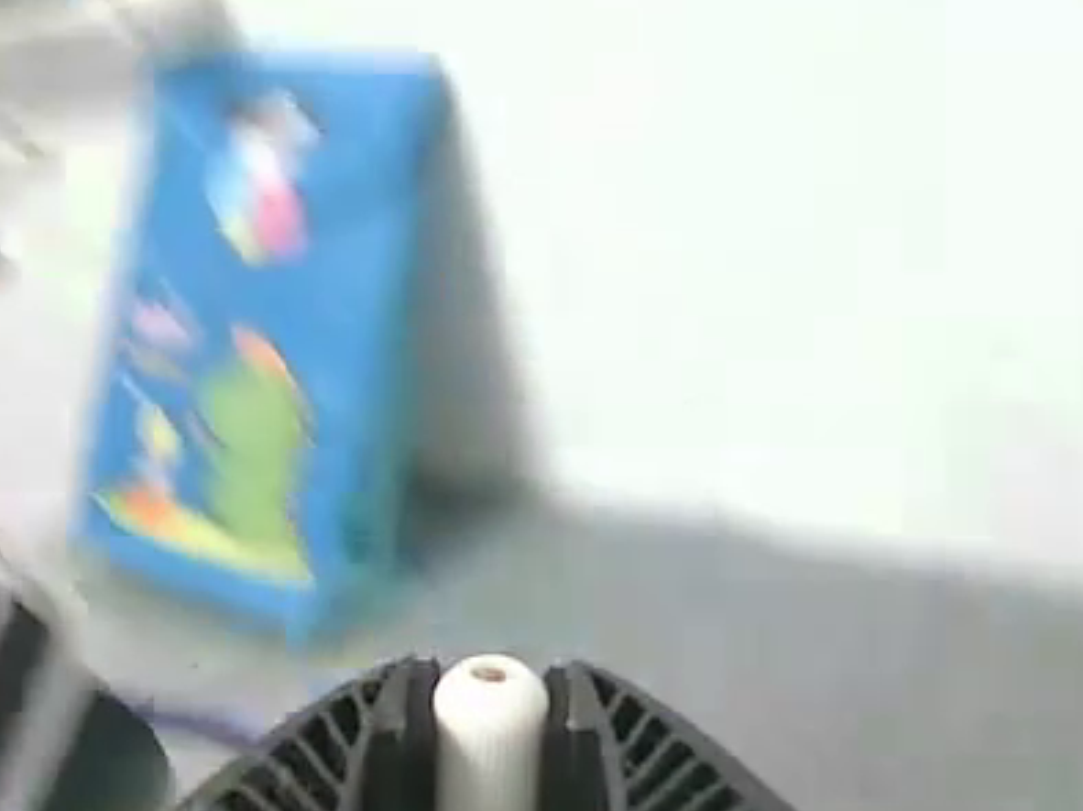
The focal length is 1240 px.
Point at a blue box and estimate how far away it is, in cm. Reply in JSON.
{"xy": [289, 339], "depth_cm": 59.6}
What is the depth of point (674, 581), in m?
0.56
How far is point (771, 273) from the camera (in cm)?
53.1
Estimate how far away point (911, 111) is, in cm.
46.9
